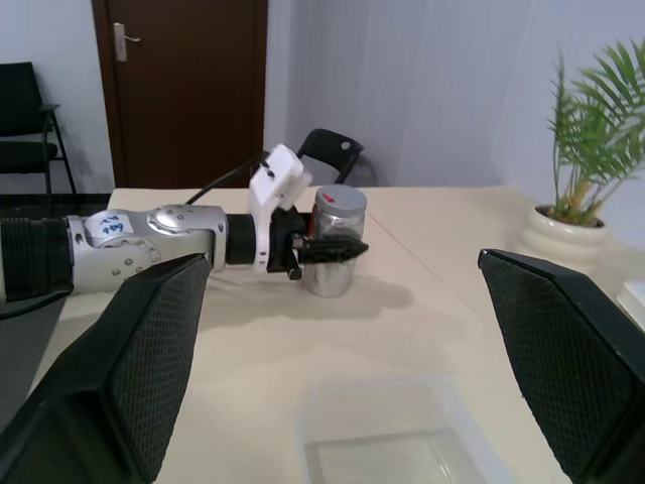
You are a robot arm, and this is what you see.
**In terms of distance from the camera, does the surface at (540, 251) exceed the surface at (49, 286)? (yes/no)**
Yes

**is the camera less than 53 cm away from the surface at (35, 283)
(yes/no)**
Yes

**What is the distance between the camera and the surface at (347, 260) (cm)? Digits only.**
40

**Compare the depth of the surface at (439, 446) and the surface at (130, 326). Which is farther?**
surface at (439, 446)

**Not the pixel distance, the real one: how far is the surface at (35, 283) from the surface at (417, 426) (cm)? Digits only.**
30

